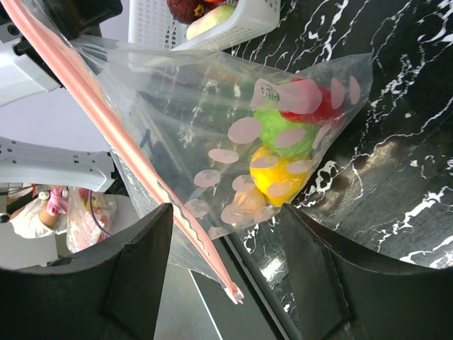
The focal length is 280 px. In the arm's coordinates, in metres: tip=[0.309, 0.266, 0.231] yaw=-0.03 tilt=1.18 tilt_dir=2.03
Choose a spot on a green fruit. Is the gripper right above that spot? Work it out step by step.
Green fruit: at (274, 124)
Going straight down, the gripper lands at: (381, 201)
Offset right in the image ≈ -0.009 m
Offset up in the image ≈ 0.057 m
Image right, in the arm's axes = (cos(yaw), sin(yaw)) = (cos(-0.03), sin(-0.03)) = (1.000, -0.030)
Image up, in the arm's axes = (-sin(yaw), cos(yaw)) = (0.030, 1.000)
Move = offset right · image right + offset up · image up = -0.009 · (1.000, -0.030) + 0.057 · (0.030, 1.000) = (-0.007, 0.057) m
Target = tip + move = (0.309, 0.266) + (-0.007, 0.057) = (0.302, 0.323) m
Length of the move = √((-0.007)² + 0.057²) = 0.057 m
Lined up (within 0.02 m)? 0.057 ≥ 0.02, so no
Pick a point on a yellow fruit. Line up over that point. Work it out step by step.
Yellow fruit: at (280, 184)
Going straight down, the gripper lands at: (381, 201)
Offset right in the image ≈ -0.056 m
Offset up in the image ≈ 0.018 m
Image right, in the arm's axes = (cos(yaw), sin(yaw)) = (cos(-0.03), sin(-0.03)) = (1.000, -0.030)
Image up, in the arm's axes = (-sin(yaw), cos(yaw)) = (0.030, 1.000)
Move = offset right · image right + offset up · image up = -0.056 · (1.000, -0.030) + 0.018 · (0.030, 1.000) = (-0.055, 0.020) m
Target = tip + move = (0.309, 0.266) + (-0.055, 0.020) = (0.254, 0.286) m
Length of the move = √((-0.055)² + 0.020²) = 0.059 m
Already lined up (within 0.02 m)? 0.059 ≥ 0.02, so no
